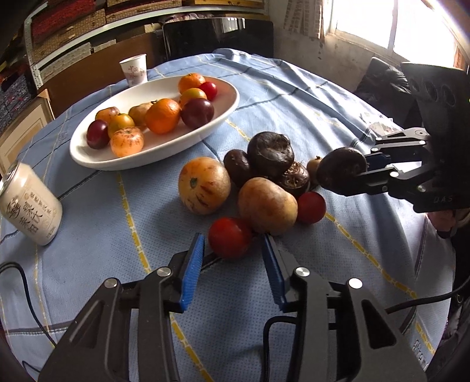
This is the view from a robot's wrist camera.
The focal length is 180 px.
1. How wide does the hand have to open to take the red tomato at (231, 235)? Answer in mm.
30
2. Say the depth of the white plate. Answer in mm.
146
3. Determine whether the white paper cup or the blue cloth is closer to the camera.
blue cloth
